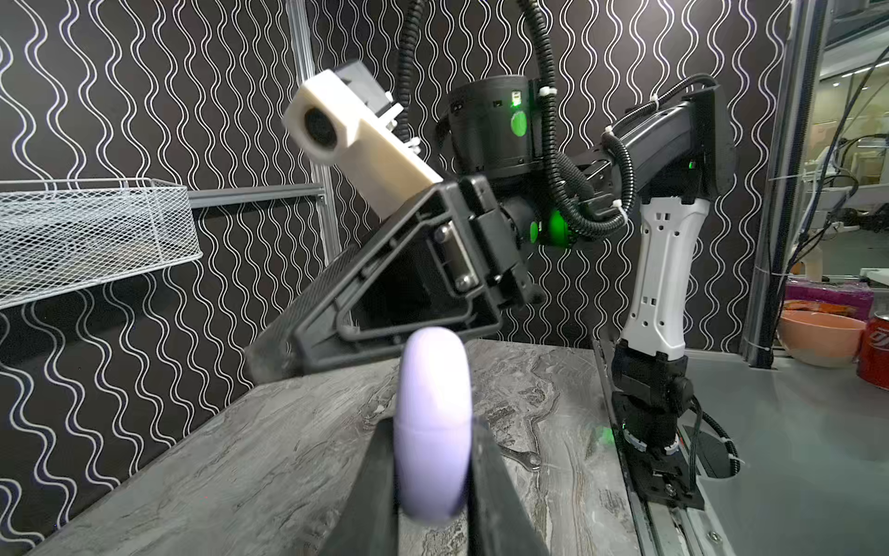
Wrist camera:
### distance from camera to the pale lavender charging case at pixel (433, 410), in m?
Somewhere near 0.074 m.

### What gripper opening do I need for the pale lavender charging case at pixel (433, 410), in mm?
Close to 19 mm.

